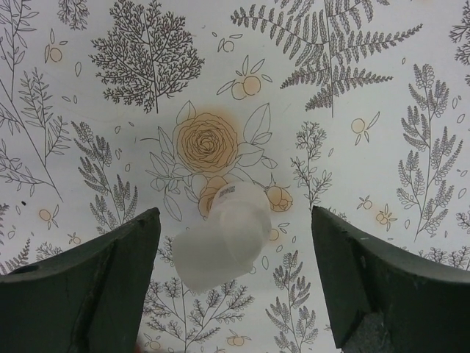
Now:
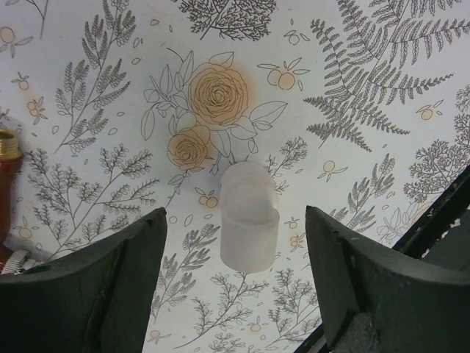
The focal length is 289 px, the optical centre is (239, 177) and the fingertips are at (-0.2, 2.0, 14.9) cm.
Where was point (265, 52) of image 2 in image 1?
[214, 78]
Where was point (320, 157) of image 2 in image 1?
[341, 123]
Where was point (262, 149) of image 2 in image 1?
[279, 158]
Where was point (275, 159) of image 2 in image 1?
[299, 158]
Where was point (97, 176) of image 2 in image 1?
[169, 273]
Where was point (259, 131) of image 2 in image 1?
[263, 145]
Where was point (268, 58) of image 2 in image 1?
[220, 80]
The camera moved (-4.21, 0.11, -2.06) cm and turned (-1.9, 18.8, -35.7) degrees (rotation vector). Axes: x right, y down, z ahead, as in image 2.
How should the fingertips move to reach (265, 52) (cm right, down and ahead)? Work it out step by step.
Match in image 1: (214, 78)
Lens distortion: small
With the camera's turn undone = (214, 78) rotated by (1.9, -18.8, 35.7) degrees = (190, 37)
Parallax in x = 190 - 265 = -75 px
Pixels from centre = 190 - 239 = -49 px
Depth = (focal length * move right - pixels from centre * move ahead) / parallax = (289 * (-4.21) - (-49) * (-2.06)) / (-75) = (-1216.69 - 100.94) / (-75) = -1317.63 / (-75) = 17.6 cm
Right of the camera = (x - centre x) * depth / focal length = (265 - 239) * 17.6 / 289 = 1.6 cm
Down from the camera = (y - centre y) * depth / focal length = (52 - 177) * 17.6 / 289 = -7.6 cm
From the fingertips = (right, down, depth) - fingertips = (1.6, -7.6, 17.6) - (-0.2, 2.0, 14.9) = (1.8, -9.6, 2.7) cm
Between the fingers? no
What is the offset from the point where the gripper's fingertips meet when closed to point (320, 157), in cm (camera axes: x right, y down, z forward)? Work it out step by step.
Match in image 1: (341, 123)
Lens distortion: small
With the camera's turn undone = (341, 123) rotated by (1.9, -18.8, 35.7) degrees = (262, 155)
Parallax in x = 262 - 320 = -58 px
Pixels from centre = 262 - 239 = 23 px
Depth = (focal length * move right - pixels from centre * move ahead) / parallax = (289 * (-4.21) - 23 * (-2.06)) / (-58) = (-1216.69 - (-47.38)) / (-58) = -1169.31 / (-58) = 20.2 cm
Right of the camera = (x - centre x) * depth / focal length = (320 - 239) * 20.2 / 289 = 5.7 cm
Down from the camera = (y - centre y) * depth / focal length = (157 - 177) * 20.2 / 289 = -1.4 cm
From the fingertips = (right, down, depth) - fingertips = (5.7, -1.4, 20.2) - (-0.2, 2.0, 14.9) = (5.9, -3.4, 5.3) cm
Between the fingers? no
